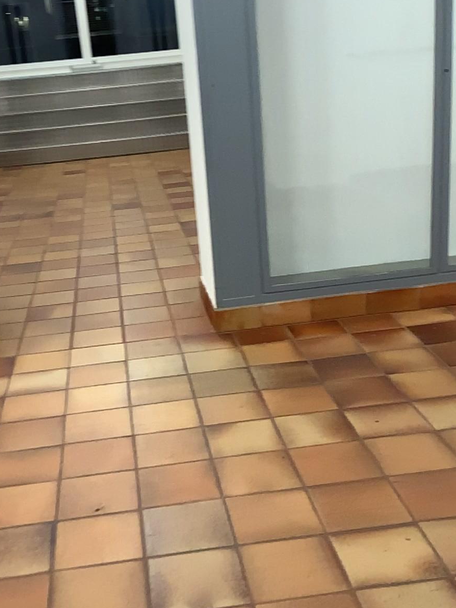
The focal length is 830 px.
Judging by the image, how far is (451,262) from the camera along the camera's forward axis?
429 cm

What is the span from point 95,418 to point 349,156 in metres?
1.92

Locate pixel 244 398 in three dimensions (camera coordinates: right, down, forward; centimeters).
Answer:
(6, 36, 313)

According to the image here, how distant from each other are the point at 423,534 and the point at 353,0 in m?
2.64

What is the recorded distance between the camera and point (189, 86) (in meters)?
3.56

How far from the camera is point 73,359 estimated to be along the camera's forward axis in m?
3.64

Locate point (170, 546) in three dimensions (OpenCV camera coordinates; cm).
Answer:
(-16, 67, 227)

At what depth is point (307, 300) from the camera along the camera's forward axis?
159 inches

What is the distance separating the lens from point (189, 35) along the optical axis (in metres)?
3.45

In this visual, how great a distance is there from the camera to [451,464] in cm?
259

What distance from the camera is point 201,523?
2371mm

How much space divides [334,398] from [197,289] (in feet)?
5.06

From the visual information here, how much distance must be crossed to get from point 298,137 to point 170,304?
3.46 feet

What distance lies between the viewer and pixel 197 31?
346 cm

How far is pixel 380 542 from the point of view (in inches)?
87.5

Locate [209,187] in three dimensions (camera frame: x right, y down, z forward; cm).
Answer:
(-8, -52, 371)
